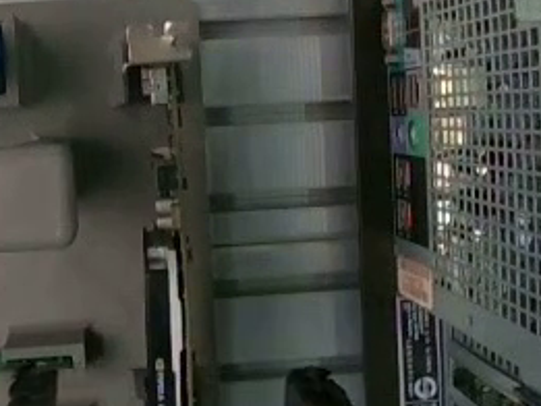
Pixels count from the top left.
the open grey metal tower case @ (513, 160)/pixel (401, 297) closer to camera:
the open grey metal tower case @ (513, 160)
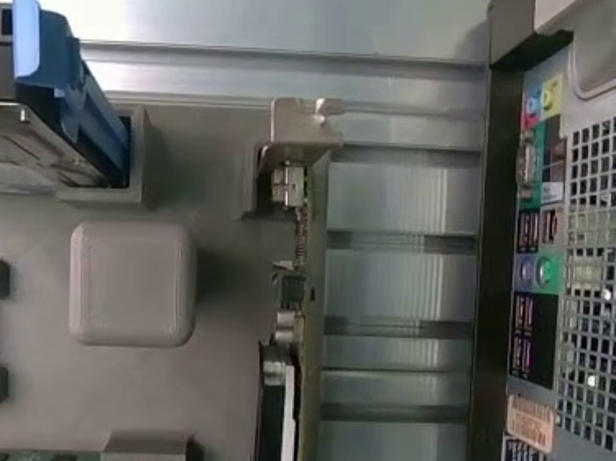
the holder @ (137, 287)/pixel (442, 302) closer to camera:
the holder @ (137, 287)
